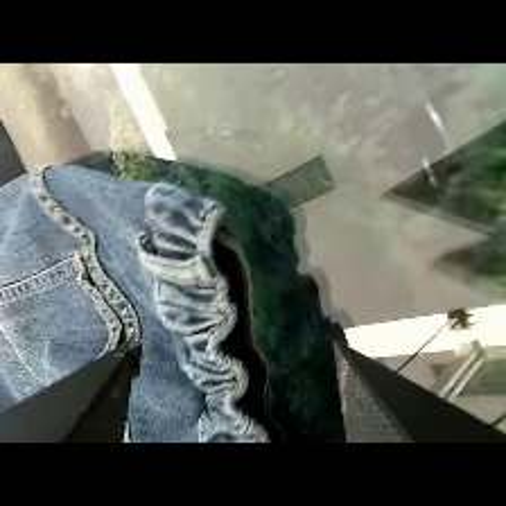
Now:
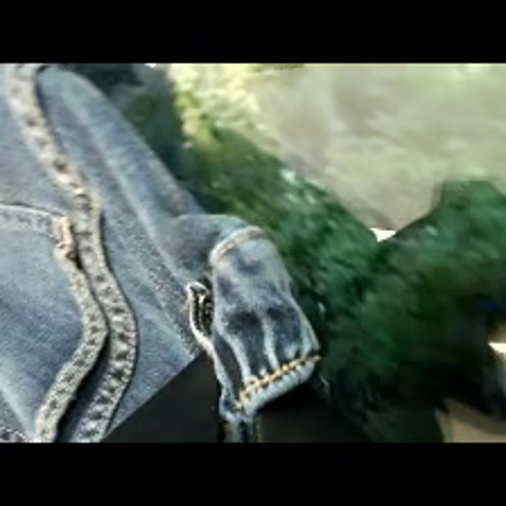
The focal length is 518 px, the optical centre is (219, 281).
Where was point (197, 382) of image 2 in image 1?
on the gripper
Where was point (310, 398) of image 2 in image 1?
on the gripper
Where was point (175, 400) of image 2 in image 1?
on the gripper
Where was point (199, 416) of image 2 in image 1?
on the gripper
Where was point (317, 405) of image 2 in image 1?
on the gripper
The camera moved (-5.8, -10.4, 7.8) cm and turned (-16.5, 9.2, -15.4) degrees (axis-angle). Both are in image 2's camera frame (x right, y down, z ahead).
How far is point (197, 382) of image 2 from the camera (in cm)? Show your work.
In image 1: it moves with the camera, so can't triangulate
Estimated depth ≈ 12.8 cm
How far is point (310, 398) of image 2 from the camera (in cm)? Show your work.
In image 1: it moves with the camera, so can't triangulate
Estimated depth ≈ 11.5 cm
